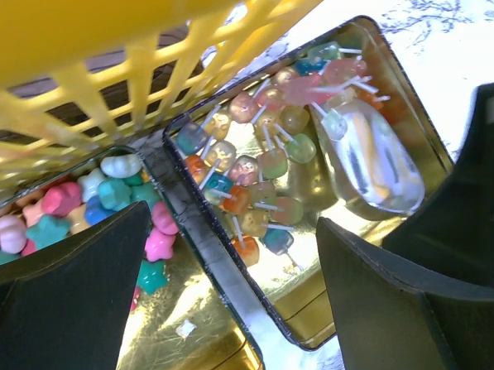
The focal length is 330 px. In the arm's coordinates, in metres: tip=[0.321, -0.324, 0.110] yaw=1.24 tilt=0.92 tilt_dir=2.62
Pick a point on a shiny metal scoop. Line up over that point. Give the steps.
Shiny metal scoop: at (375, 176)
Going straight down, the gripper lands at: (209, 208)
Offset right in the picture ≈ 0.114 m
Offset up in the picture ≈ 0.020 m
Picture right, in the arm's axes = (cos(yaw), sin(yaw)) = (cos(1.24), sin(1.24)) = (0.325, 0.946)
Picture up, in the arm's axes = (-sin(yaw), cos(yaw)) = (-0.946, 0.325)
Move = offset right × picture right + offset up × picture up = 0.114 × (0.325, 0.946) + 0.020 × (-0.946, 0.325) = (0.018, 0.114) m
Goal = tip + move = (0.321, -0.324) + (0.018, 0.114) = (0.339, -0.210) m
Length of the move = √(0.018² + 0.114²) = 0.115 m
Lined up before moving (within 0.02 m)? 0.115 ≥ 0.02, so no
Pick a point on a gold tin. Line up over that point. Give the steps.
Gold tin: at (292, 294)
Going straight down, the gripper lands at: (209, 208)
Offset right in the picture ≈ 0.070 m
Offset up in the picture ≈ -0.070 m
Picture right, in the arm's axes = (cos(yaw), sin(yaw)) = (cos(1.24), sin(1.24)) = (0.325, 0.946)
Picture up, in the arm's axes = (-sin(yaw), cos(yaw)) = (-0.946, 0.325)
Move = offset right × picture right + offset up × picture up = 0.070 × (0.325, 0.946) + (-0.070) × (-0.946, 0.325) = (0.089, 0.043) m
Goal = tip + move = (0.321, -0.324) + (0.089, 0.043) = (0.410, -0.281) m
Length of the move = √(0.089² + 0.043²) = 0.099 m
Lined up before moving (within 0.02 m)? 0.099 ≥ 0.02, so no
